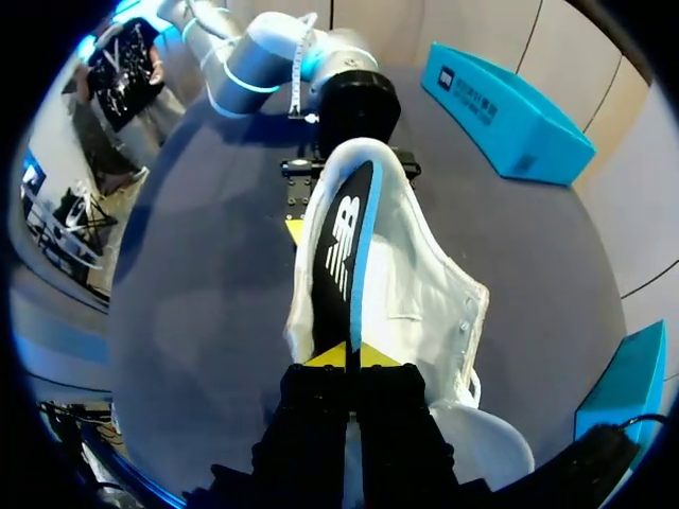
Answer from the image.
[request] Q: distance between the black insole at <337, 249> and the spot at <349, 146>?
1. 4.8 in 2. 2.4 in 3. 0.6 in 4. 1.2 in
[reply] 2.
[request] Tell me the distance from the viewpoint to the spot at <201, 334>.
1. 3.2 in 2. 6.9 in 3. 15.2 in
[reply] 2.
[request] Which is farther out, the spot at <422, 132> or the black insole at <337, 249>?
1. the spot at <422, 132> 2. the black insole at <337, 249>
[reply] 1.
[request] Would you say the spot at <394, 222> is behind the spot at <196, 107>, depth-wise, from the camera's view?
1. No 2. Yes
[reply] 1.
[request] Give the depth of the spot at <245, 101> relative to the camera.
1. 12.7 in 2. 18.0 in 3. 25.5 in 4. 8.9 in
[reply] 4.
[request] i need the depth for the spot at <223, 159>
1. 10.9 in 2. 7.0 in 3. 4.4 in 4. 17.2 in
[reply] 1.
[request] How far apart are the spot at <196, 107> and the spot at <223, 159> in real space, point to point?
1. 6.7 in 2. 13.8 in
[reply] 2.
